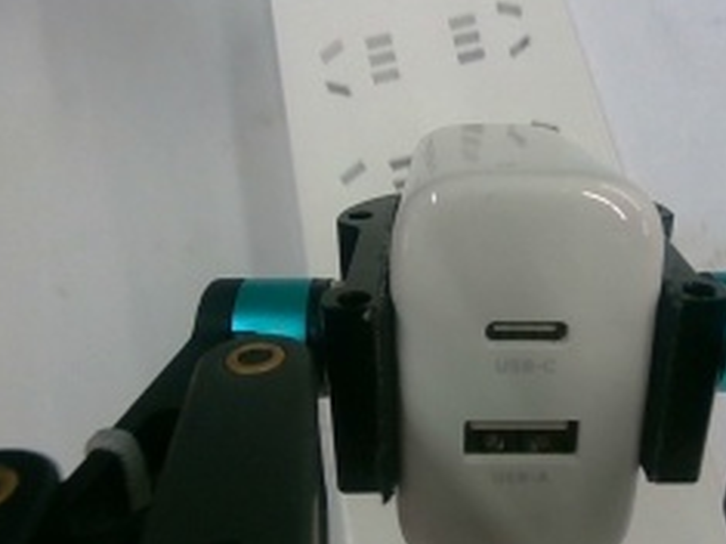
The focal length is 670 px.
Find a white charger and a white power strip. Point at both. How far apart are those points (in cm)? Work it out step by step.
White charger: pixel (529, 233), depth ≈ 7.8 cm
White power strip: pixel (427, 44), depth ≈ 19.6 cm
Difference in the image plane ≈ 6.6 cm
Depth difference = 19.6 - 7.8 = 11.8 cm
Total distance = √(difference in the image plane² + depth difference²) = √(6.6² + 11.8²) = 13.5 cm
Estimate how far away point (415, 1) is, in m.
0.20
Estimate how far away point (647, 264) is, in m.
0.08
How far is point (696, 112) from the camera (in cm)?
21.3
